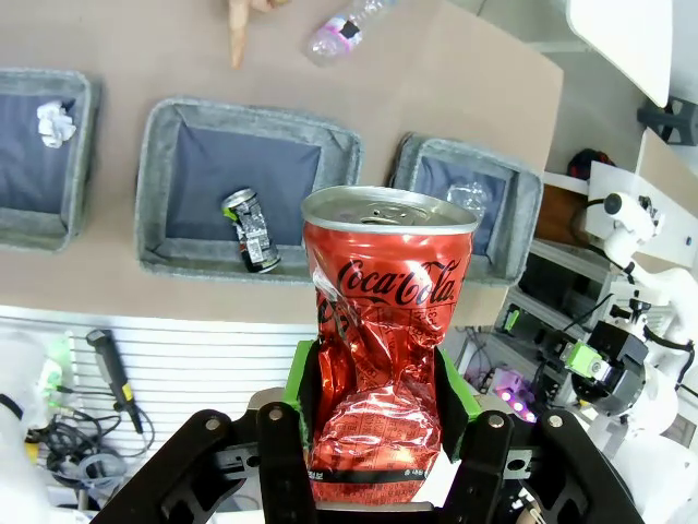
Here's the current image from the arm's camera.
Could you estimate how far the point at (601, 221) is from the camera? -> about 1.351 m
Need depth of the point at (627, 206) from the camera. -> about 0.969 m
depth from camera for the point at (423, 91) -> about 0.601 m
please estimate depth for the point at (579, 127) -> about 2.038 m
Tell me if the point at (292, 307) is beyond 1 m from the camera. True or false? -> false
